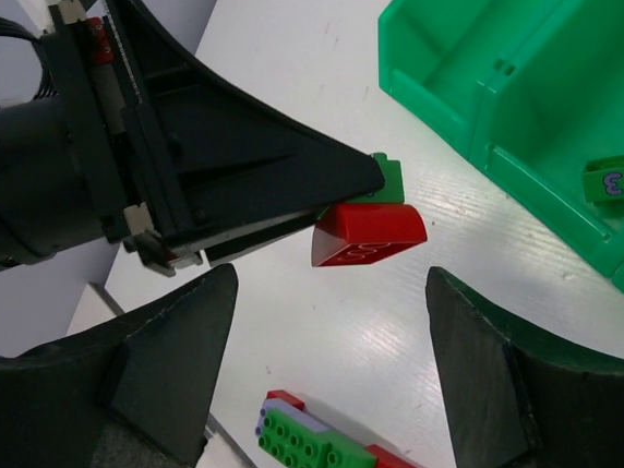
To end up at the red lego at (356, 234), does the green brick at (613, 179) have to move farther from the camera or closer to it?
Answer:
closer
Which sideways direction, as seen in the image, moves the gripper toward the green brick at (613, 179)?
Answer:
right
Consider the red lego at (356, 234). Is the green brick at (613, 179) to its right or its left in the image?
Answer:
right
